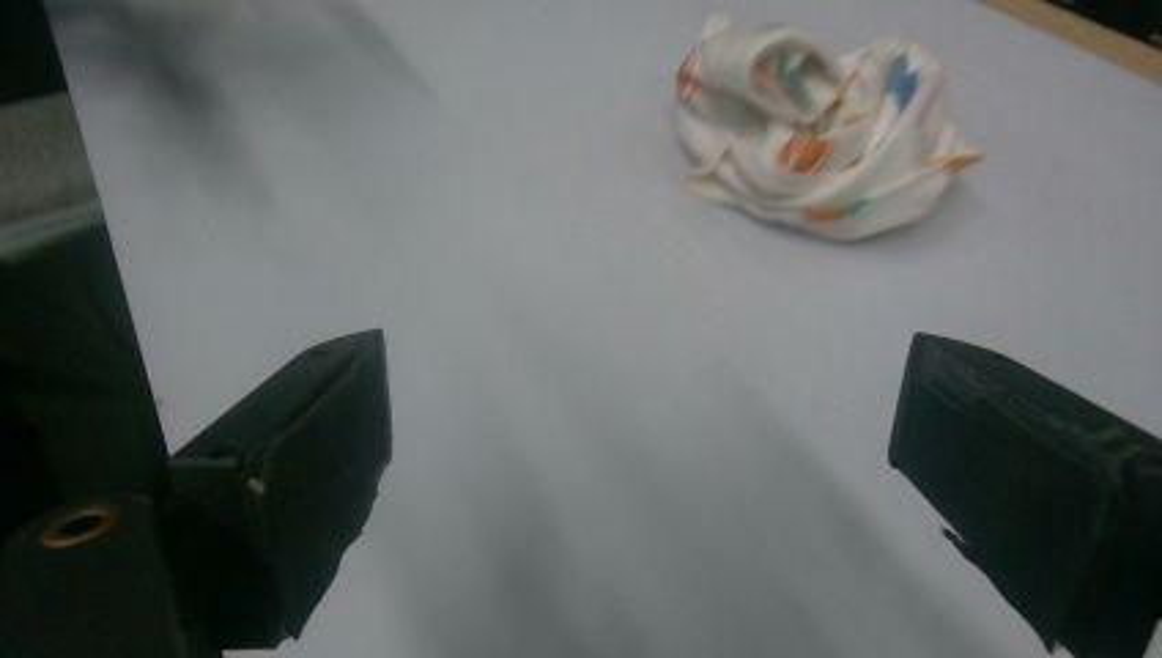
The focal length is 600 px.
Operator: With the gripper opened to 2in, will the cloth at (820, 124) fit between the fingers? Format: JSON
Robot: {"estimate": false}
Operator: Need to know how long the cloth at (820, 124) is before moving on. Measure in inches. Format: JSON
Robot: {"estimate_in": 4.9}
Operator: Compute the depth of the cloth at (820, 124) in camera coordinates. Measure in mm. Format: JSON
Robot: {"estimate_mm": 236}
